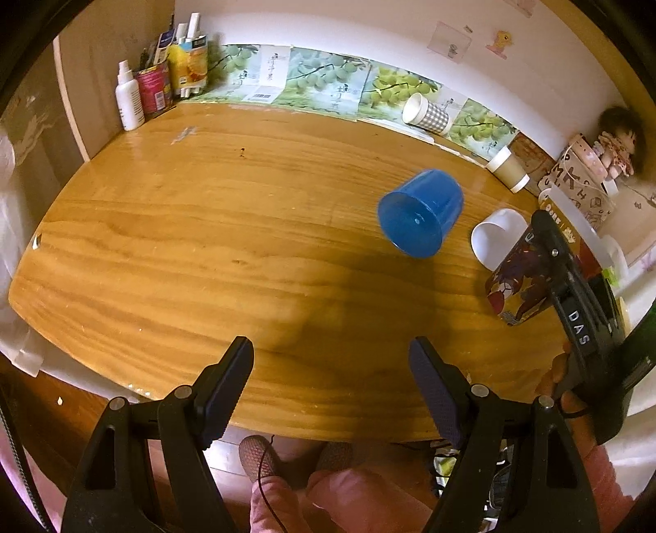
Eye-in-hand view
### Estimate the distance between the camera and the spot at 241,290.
0.194 metres

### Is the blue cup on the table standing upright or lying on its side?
The blue cup is lying on its side.

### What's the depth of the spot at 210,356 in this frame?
0.163 metres

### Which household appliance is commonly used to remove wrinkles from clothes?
A clothes iron

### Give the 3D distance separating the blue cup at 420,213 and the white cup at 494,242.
0.118 metres

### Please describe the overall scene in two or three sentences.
The photograph shows a wooden table viewed from above, with several cups and containers gathered mainly along its far and right sides. Two black gripper fingers extend into the view from the bottom, and a person wearing pink clothing is partly visible below the table. Another black device is held at the right side.

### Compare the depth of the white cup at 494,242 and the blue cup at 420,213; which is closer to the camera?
the blue cup

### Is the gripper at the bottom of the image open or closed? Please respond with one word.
Open

